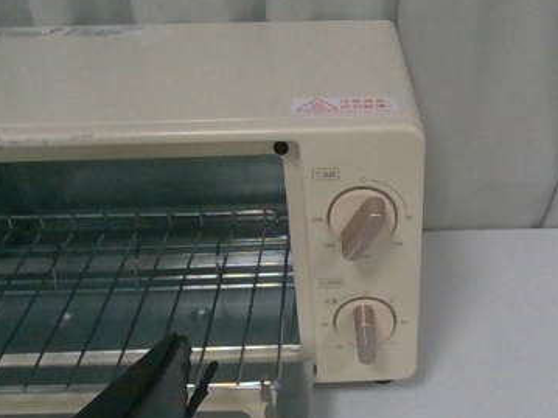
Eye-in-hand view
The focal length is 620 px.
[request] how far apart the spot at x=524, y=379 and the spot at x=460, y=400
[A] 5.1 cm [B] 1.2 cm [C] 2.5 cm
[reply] [A] 5.1 cm
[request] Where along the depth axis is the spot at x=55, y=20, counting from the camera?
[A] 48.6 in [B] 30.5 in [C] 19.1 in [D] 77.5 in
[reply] [C] 19.1 in
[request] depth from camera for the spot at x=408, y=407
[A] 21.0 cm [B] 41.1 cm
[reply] [B] 41.1 cm
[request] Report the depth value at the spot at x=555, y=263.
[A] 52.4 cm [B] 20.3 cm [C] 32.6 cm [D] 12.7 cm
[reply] [A] 52.4 cm
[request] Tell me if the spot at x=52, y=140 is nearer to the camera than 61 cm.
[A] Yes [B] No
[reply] [A] Yes
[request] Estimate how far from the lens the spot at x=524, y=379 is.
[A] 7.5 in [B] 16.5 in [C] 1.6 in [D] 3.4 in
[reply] [B] 16.5 in
